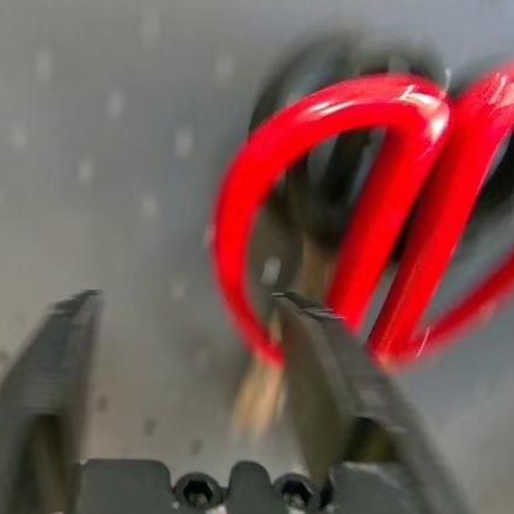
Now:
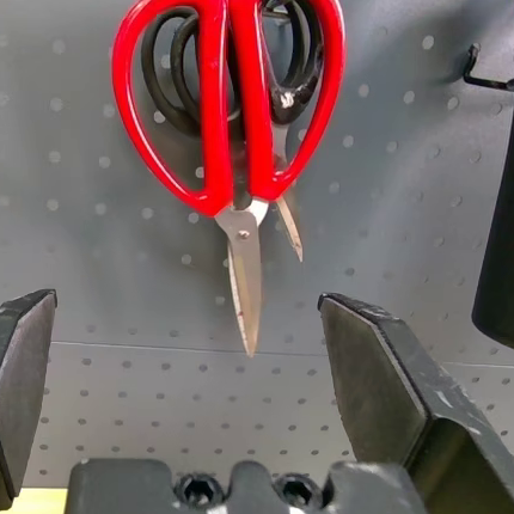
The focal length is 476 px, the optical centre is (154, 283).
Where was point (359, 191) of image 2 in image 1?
[456, 370]
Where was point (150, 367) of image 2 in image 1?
[105, 445]
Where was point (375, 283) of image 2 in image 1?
hidden
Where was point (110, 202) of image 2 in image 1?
[133, 255]
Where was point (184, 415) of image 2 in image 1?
hidden
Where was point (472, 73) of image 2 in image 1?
out of view
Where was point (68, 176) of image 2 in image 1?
[91, 202]
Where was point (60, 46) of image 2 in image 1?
[147, 26]
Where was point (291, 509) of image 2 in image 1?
on the gripper
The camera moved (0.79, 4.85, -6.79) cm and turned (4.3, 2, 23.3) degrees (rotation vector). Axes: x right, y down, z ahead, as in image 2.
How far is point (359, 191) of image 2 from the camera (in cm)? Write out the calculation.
Match in image 1: (456, 370)
Lens distortion: small
With the camera's turn undone = (456, 370) rotated by (-4.3, -2, -23.3) degrees = (452, 282)
Shift in x = 452 − 359 = 93 px
Pixels from centre = 452 − 154 = 298 px
Depth = (focal length × move right − pixels from centre × move ahead) ÷ shift = (476 × 0.79 − 298 × (-6.79)) ÷ 93 = (376.04 − (-2023.42)) ÷ 93 = 2399.46 ÷ 93 = 25.8 cm
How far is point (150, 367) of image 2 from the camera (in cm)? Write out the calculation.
Match in image 1: (105, 445)
Lens distortion: small
With the camera's turn undone = (105, 445) rotated by (-4.3, -2, -23.3) degrees = (165, 495)
Shift in y = 495 − 367 = 128 px
Pixels from centre = 495 − 283 = 212 px
Depth = (focal length × move down − pixels from centre × move ahead) ÷ shift = (476 × 4.85 − 212 × (-6.79)) ÷ 128 = (2308.6 − (-1439.48)) ÷ 128 = 3748.08 ÷ 128 = 29.3 cm
